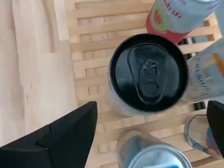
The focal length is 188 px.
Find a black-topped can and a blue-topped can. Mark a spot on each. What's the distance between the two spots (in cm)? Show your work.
Black-topped can: pixel (149, 80), depth ≈ 12.3 cm
Blue-topped can: pixel (152, 164), depth ≈ 13.5 cm
Gap across the image ≈ 6.1 cm
Depth gap = 13.5 − 12.3 = 1.2 cm
Distance = √(gap across the image² + depth gap²) = √(6.1² + 1.2²) = 6.2 cm
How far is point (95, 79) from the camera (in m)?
0.271
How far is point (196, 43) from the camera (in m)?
0.314
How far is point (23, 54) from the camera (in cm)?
42.2
